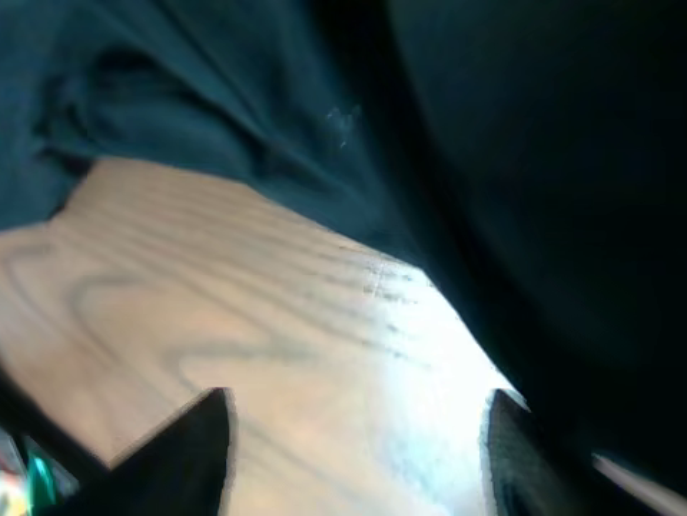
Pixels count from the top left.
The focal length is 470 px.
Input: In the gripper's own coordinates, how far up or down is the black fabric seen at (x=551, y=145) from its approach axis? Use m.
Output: up 0.052 m
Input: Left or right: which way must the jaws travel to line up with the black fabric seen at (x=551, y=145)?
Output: right
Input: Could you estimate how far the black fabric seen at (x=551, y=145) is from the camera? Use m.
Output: 0.095 m
